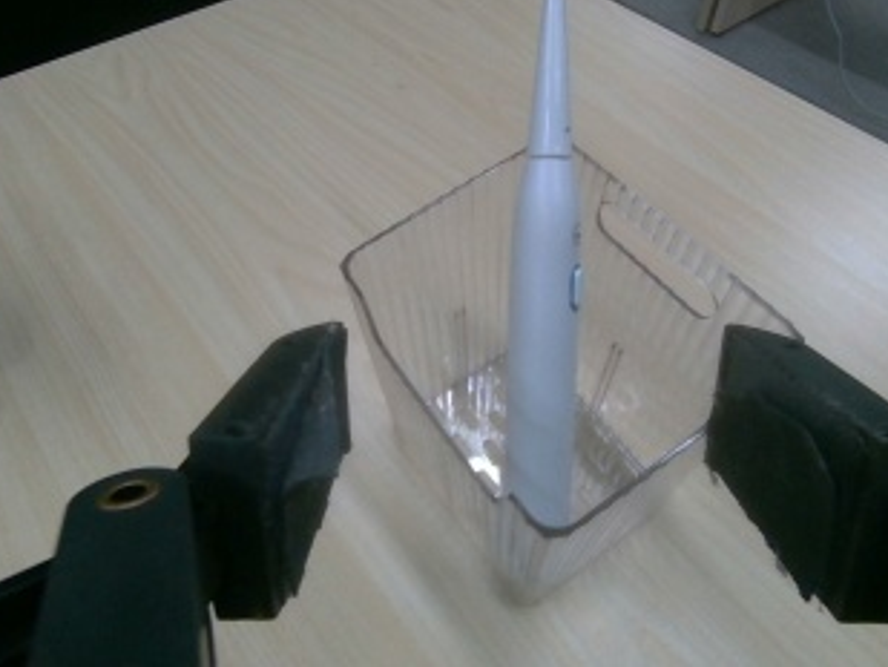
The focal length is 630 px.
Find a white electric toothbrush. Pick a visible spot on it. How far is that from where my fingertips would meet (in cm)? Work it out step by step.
Where the fingertips would meet: pixel (522, 358), depth ~ 11.2 cm
White electric toothbrush: pixel (544, 309), depth ~ 20.6 cm
Forward = object depth - fingertip depth = 20.6 - 11.2 = 9.4 cm
Right of the fingertips ~ 1.5 cm
Down from the fingertips ~ -1.1 cm
Distance = sqrt(forward**2 + right**2 + down**2) = sqrt(9.4**2 + 1.5**2 + (-1.1)**2) = 9.6 cm
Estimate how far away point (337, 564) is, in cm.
24.5
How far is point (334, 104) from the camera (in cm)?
42.0
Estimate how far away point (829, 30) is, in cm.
166.4
